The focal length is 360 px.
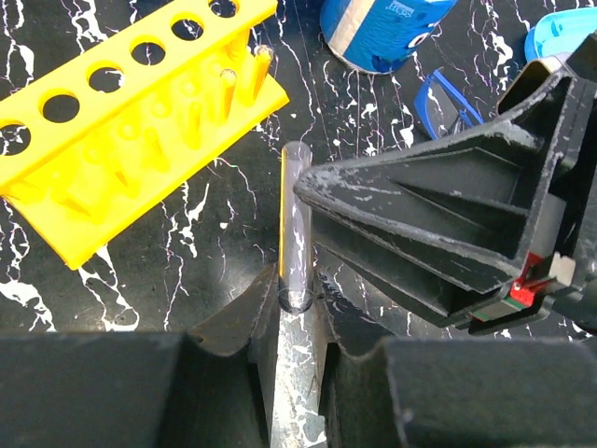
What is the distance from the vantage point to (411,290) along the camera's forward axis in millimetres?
155

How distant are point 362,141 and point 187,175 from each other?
6.81 inches

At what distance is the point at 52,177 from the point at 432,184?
273 mm

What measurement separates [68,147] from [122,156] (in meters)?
0.074

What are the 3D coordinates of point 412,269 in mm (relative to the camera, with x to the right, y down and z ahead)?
(48, 18, 156)

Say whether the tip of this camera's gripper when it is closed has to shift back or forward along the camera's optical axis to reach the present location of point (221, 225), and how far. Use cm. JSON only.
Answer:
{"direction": "forward", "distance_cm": 16.4}

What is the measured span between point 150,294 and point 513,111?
27.0 centimetres

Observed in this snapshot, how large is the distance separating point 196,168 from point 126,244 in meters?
0.084

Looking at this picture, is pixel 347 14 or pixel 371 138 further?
pixel 371 138

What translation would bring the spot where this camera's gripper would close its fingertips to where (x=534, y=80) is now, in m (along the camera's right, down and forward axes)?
(0.126, -0.097, 0.042)

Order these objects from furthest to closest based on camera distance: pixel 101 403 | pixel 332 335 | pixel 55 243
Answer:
pixel 55 243 → pixel 332 335 → pixel 101 403

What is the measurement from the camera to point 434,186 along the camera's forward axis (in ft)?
0.464

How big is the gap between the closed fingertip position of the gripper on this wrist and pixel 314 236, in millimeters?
21

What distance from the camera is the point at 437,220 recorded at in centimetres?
13.5

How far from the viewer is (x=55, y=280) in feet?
0.899

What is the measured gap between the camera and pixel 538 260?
12.3 centimetres

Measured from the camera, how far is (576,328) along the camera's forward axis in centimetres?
39.2

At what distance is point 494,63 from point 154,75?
394mm

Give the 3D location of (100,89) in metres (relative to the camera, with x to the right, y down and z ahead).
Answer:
(-0.170, -0.118, 0.307)

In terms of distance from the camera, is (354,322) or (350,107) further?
(350,107)

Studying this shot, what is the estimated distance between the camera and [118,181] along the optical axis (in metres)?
0.285

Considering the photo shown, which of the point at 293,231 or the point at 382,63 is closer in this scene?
the point at 293,231

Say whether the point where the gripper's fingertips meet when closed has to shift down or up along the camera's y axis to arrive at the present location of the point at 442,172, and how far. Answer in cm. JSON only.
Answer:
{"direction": "up", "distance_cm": 4.1}

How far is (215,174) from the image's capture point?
320 millimetres

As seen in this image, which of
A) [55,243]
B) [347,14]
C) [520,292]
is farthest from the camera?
[347,14]

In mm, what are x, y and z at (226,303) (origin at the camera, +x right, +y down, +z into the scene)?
(-61, 64, 303)

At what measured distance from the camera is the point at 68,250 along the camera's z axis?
0.267 m
